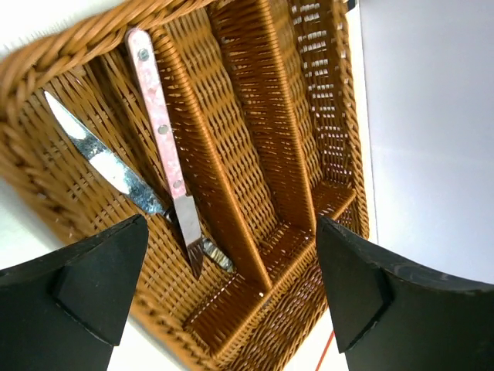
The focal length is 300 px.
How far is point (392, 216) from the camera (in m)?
0.59
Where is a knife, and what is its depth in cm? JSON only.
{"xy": [100, 156], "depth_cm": 21.1}
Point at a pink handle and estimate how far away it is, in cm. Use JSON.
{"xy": [140, 45], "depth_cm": 15.8}
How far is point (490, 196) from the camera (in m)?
0.43
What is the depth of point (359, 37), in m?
0.41
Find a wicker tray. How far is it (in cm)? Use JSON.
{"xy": [256, 71], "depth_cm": 25.2}
